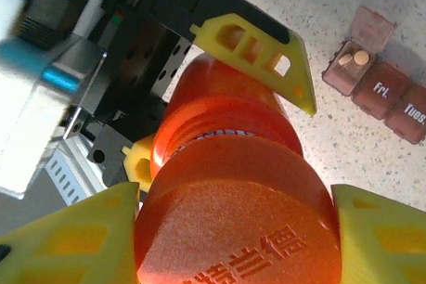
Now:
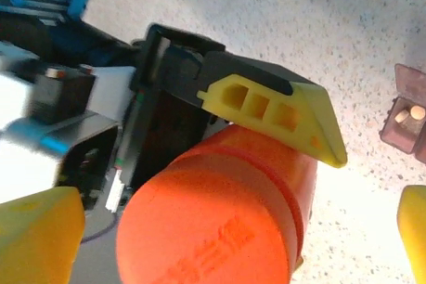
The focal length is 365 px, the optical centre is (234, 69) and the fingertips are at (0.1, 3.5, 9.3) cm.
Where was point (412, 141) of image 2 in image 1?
[350, 84]
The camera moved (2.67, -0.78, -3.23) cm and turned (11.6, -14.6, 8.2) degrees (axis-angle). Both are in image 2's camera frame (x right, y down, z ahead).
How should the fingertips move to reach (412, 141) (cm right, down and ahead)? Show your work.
Same point in image 1: (350, 84)
Lens distortion: small
Corrected for the turn = (350, 84) rotated by (-11.6, 14.6, -8.2) degrees = (476, 140)
Parallax in x = 476 − 412 = 64 px
Pixels from centre = 476 − 234 = 242 px
Depth = (focal length × move right − pixels from centre × move ahead) / parallax = (365 × 2.67 − 242 × (-3.23)) / 64 = (974.55 − (-781.66)) / 64 = 1756.21 / 64 = 27.4 cm
Right of the camera ≈ 13.6 cm
Down from the camera ≈ 5.5 cm
Offset = (right, down, depth) − fingertips = (13.6, 5.5, 27.4) − (0.1, 3.5, 9.3) = (13.5, 2.0, 18.1) cm
Between the fingers? no
